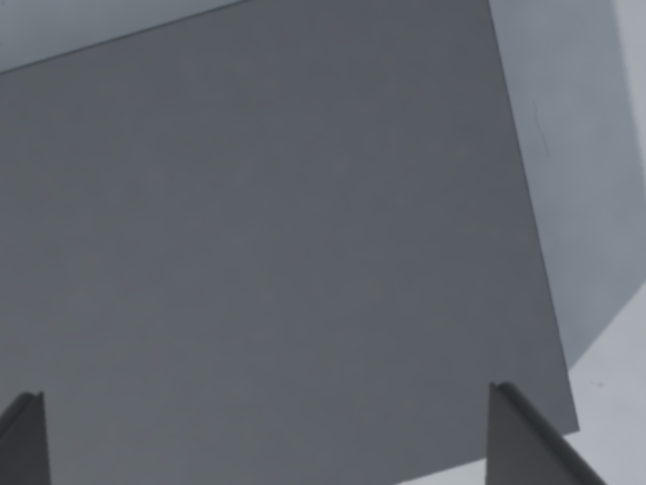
Report the point-to-point distance between the spot at (245, 434) and the box near (226, 255). Tell me briefly. -> Straight line: 51 millimeters.
Estimate how far the spot at (485, 132) lies from the spot at (615, 59) in the physical scene. Tell me briefly. -> Roughly 55 millimeters in a straight line.
Estimate how far from the lens the box near (226, 255) is. Tell me briefly. -> Estimated at 187 millimeters.
Estimate the camera's range to the spot at (485, 132). Tell me briefly. -> Somewhere near 189 millimeters.
How far is the spot at (79, 398) from where the picture was taken? Tell me briefly. -> Its depth is about 189 millimeters.
